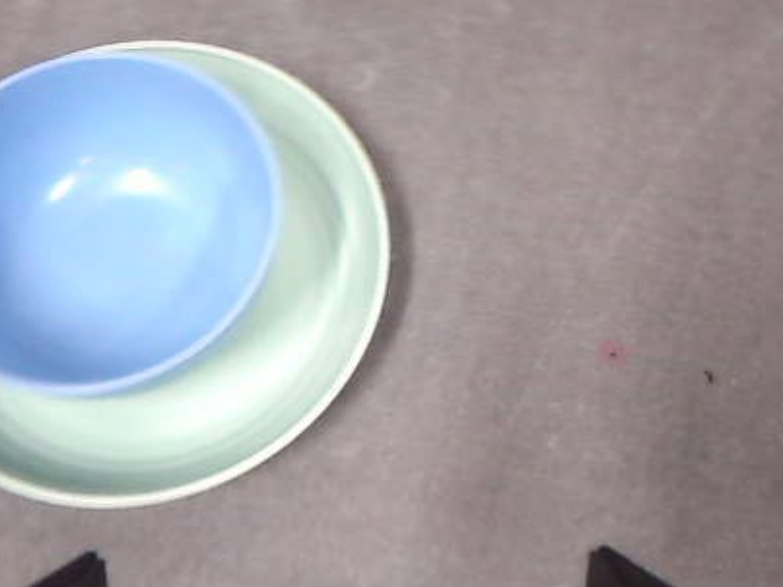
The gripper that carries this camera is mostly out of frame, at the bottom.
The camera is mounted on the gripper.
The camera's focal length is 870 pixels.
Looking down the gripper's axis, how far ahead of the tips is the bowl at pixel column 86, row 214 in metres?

0.268 metres

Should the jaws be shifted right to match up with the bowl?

no

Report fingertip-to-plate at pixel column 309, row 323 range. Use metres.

0.235 metres

